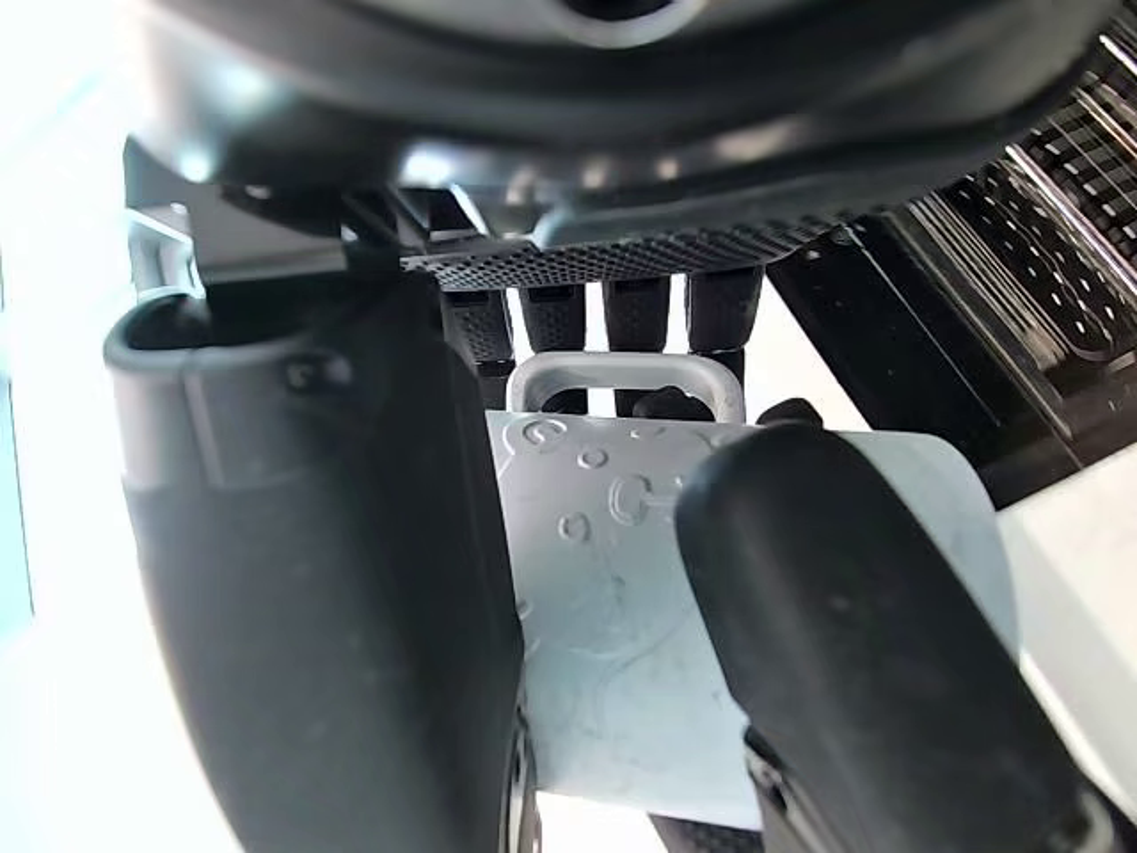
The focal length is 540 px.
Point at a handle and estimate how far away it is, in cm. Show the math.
Location: (546, 374)
Edge pixels: (511, 378), (741, 390)
Apparent span = √((741 - 511)² + (390 - 378)²) = 230 px
Actual span ≈ 5.6 cm
Depth = focal length · actual span / apparent span = 540 · 5.6 / 230 = 13.1 cm
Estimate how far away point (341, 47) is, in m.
0.040
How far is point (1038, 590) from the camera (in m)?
0.352
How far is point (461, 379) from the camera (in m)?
0.060
